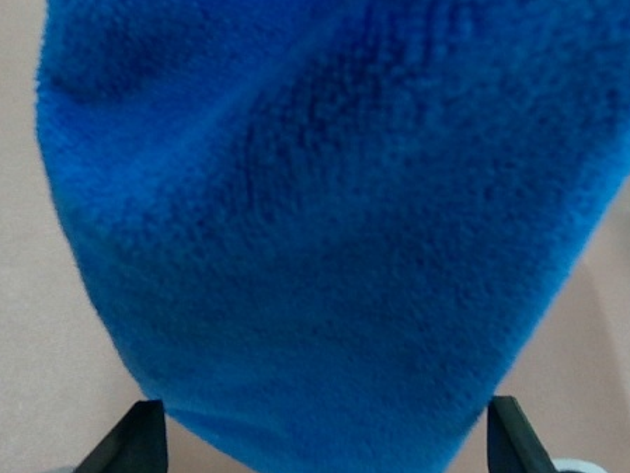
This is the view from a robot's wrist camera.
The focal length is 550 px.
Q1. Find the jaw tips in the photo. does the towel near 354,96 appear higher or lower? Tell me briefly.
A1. The towel near 354,96 is higher in the photo.

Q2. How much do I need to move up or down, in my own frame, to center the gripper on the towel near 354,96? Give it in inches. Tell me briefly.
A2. Approximately 3.4 inches up.

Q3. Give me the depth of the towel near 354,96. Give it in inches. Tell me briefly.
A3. About 3.7 inches.

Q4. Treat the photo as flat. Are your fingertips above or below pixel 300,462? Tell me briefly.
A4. The fingertips appear above pixel 300,462 in the photo.

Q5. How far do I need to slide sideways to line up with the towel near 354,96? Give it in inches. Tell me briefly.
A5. It's 0.3 inches right.

